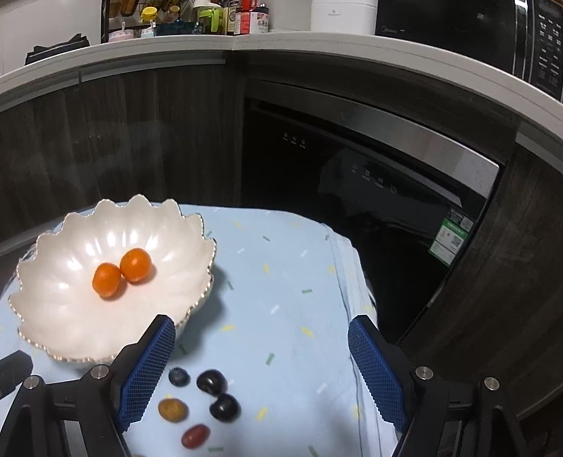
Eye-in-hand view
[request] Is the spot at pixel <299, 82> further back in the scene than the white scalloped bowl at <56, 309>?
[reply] yes
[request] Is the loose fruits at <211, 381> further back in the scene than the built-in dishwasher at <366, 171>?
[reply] no
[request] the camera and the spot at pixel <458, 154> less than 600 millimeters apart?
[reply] yes
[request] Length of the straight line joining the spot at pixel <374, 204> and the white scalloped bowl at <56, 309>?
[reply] That's roughly 51.9 centimeters.
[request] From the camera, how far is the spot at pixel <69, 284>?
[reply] 28.6 centimeters or so.
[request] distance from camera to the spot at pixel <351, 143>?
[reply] The depth is 44.0 centimeters.
